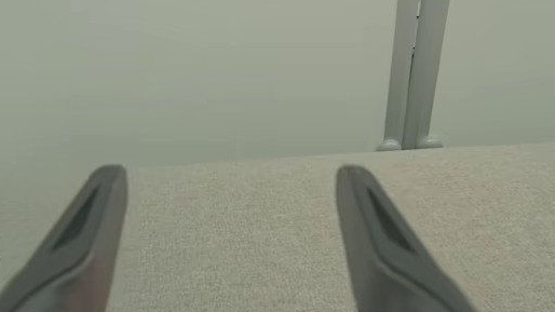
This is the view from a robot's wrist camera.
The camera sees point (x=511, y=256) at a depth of 37.4 centimeters.
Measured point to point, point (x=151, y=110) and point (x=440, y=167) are 43.9 centimeters apart.
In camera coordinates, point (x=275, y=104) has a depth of 80.7 centimeters.
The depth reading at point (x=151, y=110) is 77.9 centimeters.
